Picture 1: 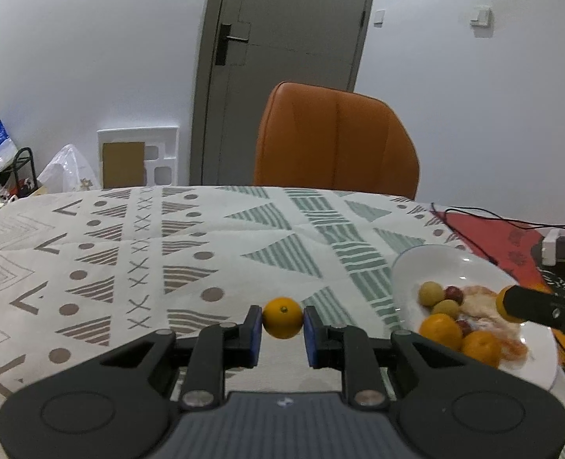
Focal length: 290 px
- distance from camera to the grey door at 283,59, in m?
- approximately 1.384 m
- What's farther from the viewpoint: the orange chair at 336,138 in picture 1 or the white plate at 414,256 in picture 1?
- the orange chair
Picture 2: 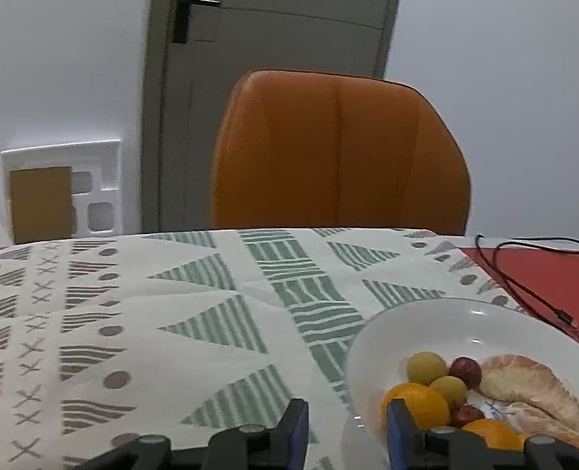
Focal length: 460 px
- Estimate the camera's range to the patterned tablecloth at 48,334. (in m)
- approximately 0.302 m
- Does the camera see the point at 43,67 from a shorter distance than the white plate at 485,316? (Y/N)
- N
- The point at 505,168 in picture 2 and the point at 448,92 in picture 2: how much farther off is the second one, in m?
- approximately 0.223 m
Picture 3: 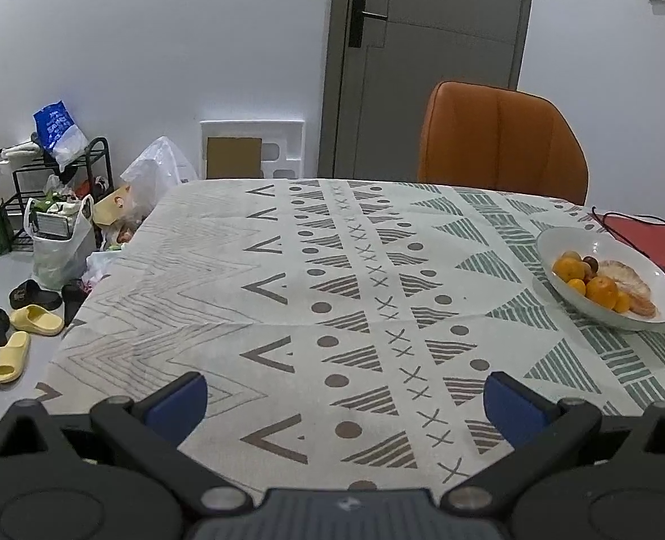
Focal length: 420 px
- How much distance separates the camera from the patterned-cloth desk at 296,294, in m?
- approximately 0.404 m
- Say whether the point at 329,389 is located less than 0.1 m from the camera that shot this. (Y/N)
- N
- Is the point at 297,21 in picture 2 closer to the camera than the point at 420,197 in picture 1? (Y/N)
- N
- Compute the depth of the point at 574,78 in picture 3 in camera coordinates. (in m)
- approximately 1.291 m
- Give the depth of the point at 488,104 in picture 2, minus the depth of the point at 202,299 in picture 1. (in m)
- 0.928 m
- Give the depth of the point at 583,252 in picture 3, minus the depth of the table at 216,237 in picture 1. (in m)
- 0.195 m
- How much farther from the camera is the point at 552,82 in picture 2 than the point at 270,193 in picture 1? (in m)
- 0.488 m
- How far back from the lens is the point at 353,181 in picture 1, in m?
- approximately 0.764 m
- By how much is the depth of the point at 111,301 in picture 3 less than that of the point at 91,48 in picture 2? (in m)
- 1.010 m
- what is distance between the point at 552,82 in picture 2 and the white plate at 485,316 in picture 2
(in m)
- approximately 0.868 m
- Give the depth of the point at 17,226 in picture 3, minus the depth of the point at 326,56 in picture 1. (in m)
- 0.362 m
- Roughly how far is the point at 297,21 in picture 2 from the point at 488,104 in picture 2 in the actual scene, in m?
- approximately 0.762 m
